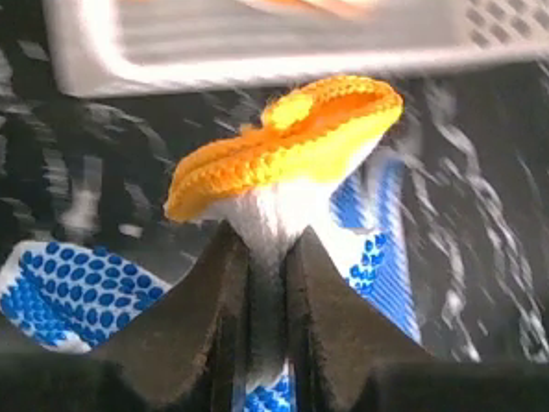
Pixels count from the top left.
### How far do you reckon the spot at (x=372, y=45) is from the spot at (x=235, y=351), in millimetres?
Approximately 375 millimetres.

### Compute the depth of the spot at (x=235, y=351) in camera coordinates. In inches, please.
The spot at (x=235, y=351) sits about 3 inches away.

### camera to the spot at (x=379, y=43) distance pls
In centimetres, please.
Roughly 44 centimetres from the viewpoint.

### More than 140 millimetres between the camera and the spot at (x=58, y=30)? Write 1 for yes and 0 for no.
1

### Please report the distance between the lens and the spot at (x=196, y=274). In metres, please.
The depth is 0.11 metres.

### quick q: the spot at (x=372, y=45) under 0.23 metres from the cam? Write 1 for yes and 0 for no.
0

